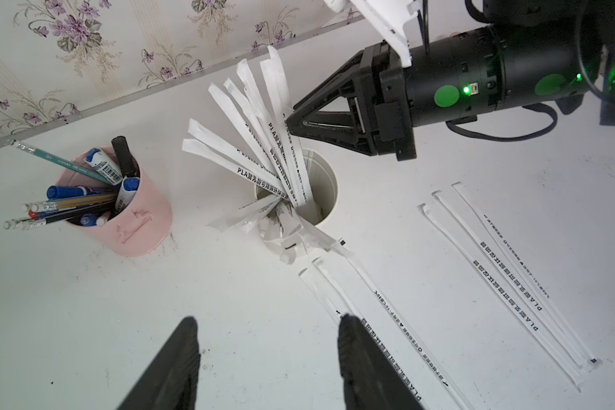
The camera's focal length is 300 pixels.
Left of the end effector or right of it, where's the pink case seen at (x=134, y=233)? Should be left.
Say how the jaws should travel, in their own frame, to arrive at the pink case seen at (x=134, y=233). Shift 163mm left, 137mm down and 211mm forward.
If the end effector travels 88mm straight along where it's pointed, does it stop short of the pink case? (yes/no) yes
